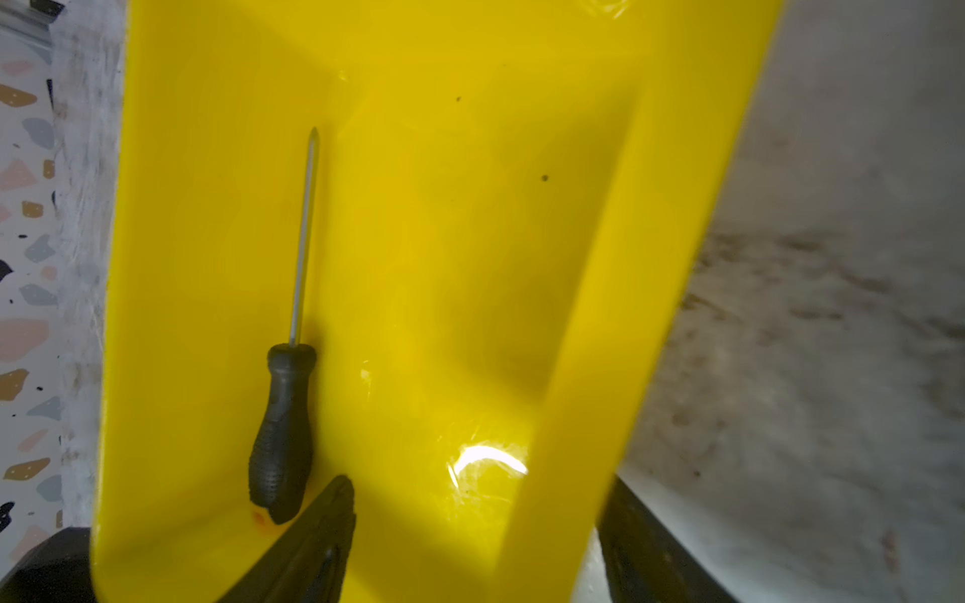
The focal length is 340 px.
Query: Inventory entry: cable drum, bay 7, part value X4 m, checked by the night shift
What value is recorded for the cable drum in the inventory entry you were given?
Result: The value recorded for the cable drum is X4 m.
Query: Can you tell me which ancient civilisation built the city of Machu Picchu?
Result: Machu Picchu was built by the Inca in the fifteenth century.
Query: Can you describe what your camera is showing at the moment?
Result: A glossy yellow container fills much of the view, with a dark-handled screwdriver lying inside it along the left side. Dark gripper fingers reach in from the bottom edge. Around the container are a blurry, stained greyish surface on the right and a speckled white surface on the left.
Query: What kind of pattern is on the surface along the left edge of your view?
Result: Multicoloured terrazzo-like speckles on white
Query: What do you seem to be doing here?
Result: I seem to be either picking up or moving the yellow container, or handling the screwdriver in it.
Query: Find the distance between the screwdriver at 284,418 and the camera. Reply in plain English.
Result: Its depth is about 156 mm.
